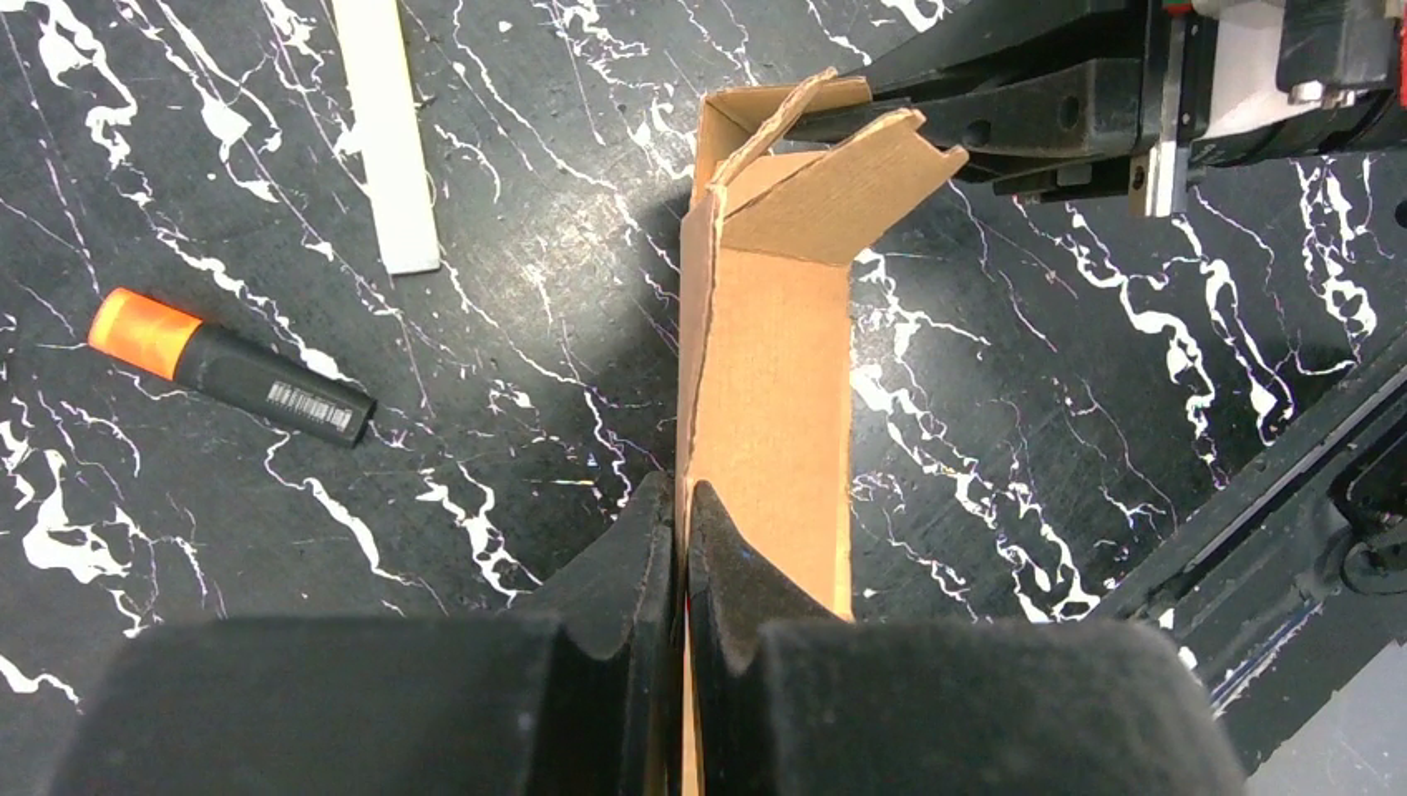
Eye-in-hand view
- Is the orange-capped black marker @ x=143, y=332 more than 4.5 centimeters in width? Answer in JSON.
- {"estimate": false}
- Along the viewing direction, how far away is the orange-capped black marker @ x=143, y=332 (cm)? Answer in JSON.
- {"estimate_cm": 27.9}
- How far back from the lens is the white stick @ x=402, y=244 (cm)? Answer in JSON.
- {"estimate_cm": 29.9}
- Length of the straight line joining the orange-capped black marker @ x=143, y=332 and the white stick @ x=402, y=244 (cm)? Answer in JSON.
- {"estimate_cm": 10.4}
